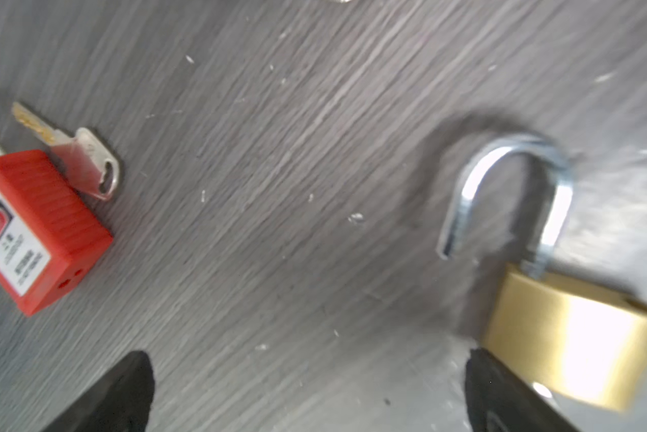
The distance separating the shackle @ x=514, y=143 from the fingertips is 7.9 centimeters.
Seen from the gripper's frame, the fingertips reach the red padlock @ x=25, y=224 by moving 9.7 centimeters to the left, 2.1 centimeters up and 4.0 centimeters forward.
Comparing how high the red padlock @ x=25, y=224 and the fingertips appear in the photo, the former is higher.
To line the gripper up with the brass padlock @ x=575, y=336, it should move 6.8 centimeters to the right and 1.6 centimeters up.
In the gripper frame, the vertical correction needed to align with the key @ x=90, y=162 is 3.5 centimeters up.
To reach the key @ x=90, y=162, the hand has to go left.
